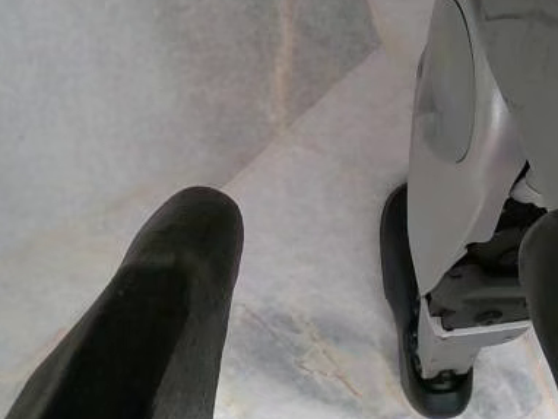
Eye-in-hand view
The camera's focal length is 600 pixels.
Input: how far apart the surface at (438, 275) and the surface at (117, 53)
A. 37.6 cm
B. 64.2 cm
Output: A
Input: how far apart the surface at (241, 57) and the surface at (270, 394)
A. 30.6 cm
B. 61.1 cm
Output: A
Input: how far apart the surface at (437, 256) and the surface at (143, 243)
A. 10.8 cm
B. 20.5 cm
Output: B
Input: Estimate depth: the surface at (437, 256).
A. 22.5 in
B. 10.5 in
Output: B
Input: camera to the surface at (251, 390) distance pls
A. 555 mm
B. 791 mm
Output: A
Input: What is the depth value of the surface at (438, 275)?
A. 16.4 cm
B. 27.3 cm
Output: B
